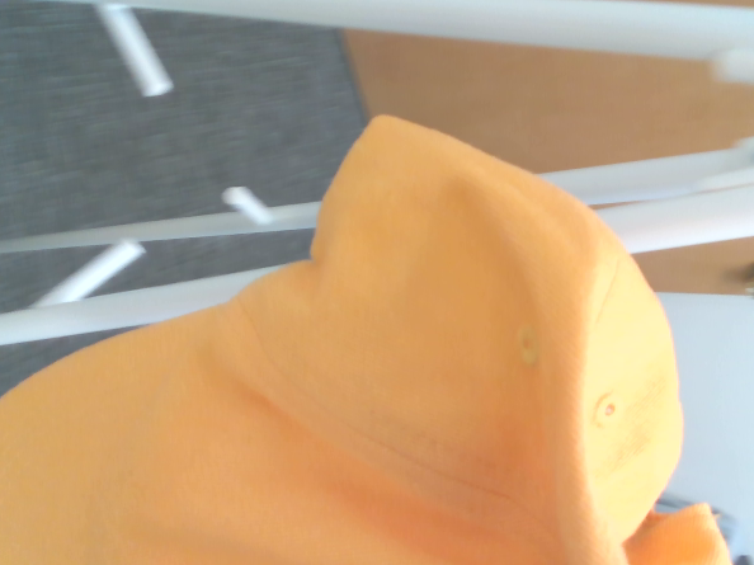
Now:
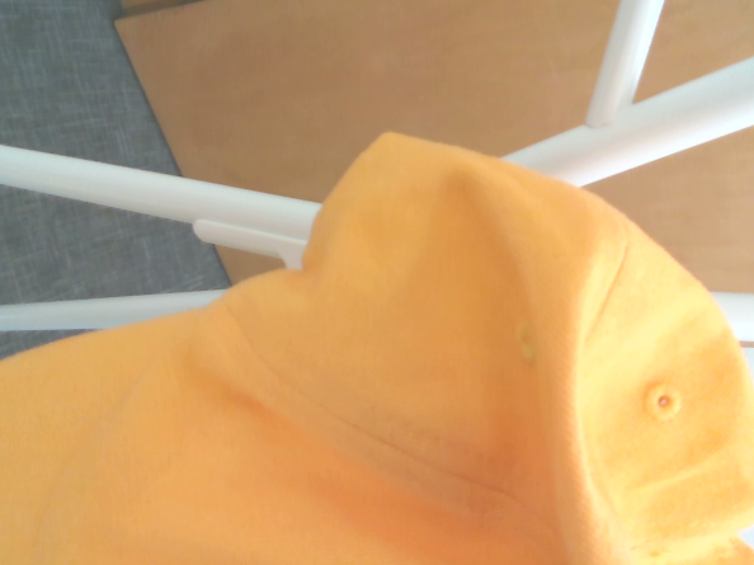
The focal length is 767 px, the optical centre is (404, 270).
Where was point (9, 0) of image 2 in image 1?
out of view
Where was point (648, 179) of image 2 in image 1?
out of view
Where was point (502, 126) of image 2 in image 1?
hidden
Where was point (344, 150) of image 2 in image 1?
[542, 88]
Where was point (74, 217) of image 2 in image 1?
[274, 155]
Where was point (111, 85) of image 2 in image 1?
[308, 24]
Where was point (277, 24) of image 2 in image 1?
out of view
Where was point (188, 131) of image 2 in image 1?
[378, 71]
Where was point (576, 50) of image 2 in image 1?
out of view
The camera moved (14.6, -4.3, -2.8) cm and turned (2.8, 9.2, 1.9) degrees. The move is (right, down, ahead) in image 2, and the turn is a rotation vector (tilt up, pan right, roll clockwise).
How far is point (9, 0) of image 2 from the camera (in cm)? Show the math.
In image 1: out of view, so can't triangulate
Estimated depth ≈ 150.2 cm
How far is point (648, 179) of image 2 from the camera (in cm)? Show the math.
In image 1: out of view, so can't triangulate
Estimated depth ≈ 156.4 cm
